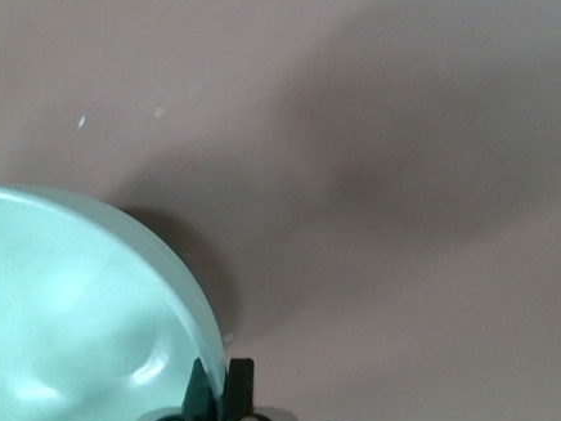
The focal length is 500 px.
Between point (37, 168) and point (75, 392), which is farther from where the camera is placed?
point (37, 168)

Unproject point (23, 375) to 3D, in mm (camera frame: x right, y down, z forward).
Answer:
(-103, 66, 195)

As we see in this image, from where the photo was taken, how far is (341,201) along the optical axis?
261 millimetres

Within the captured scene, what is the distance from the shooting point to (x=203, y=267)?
288mm

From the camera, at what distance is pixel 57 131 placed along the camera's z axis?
27.0cm

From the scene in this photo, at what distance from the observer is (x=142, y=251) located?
13.8 cm

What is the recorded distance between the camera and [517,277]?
0.256 meters

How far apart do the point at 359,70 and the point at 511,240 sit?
113 millimetres

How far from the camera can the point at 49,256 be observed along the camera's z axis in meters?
0.185

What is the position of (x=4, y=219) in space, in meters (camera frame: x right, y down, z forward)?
(-0.093, 0.003, 0.162)

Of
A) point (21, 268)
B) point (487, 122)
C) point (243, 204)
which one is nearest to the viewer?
point (21, 268)

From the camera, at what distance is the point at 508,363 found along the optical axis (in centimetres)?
27.1

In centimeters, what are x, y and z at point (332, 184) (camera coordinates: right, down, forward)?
(2.7, -1.3, 25.9)

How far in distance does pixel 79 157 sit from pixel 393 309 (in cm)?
19.3

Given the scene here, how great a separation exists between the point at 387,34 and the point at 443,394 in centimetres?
19.8

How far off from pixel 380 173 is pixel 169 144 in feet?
0.365

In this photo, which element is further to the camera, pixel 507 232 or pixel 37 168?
pixel 37 168

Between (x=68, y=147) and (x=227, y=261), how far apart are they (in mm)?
109

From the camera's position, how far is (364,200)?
259 millimetres

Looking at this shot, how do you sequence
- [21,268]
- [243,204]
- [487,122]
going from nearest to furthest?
[21,268]
[487,122]
[243,204]

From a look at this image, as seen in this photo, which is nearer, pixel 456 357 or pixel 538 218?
pixel 538 218

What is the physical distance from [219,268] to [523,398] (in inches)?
7.11

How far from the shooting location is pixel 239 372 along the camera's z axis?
14.7cm
